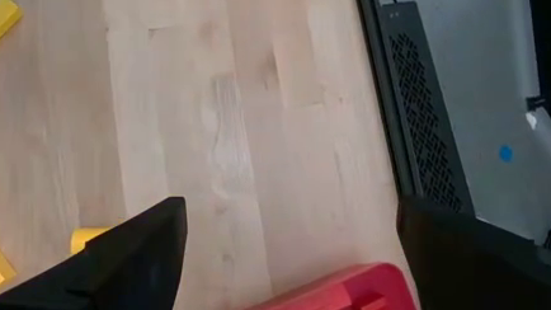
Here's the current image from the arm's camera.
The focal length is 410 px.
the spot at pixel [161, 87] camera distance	17.7 inches
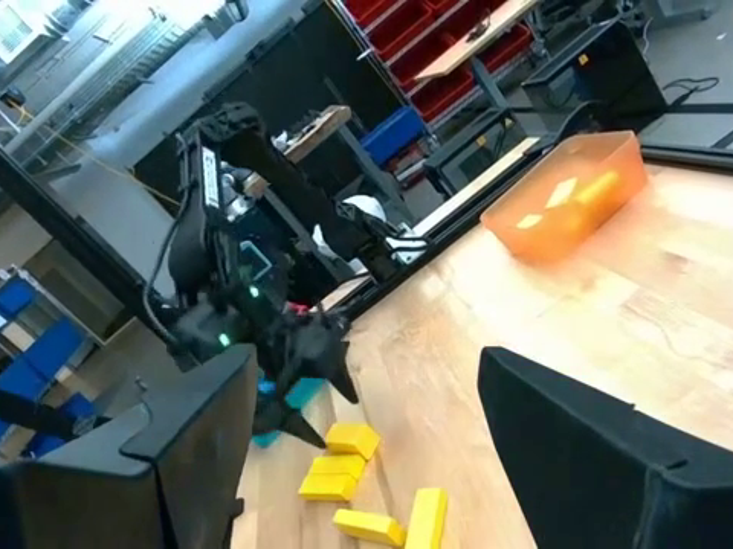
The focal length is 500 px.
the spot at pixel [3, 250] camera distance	173.8 inches
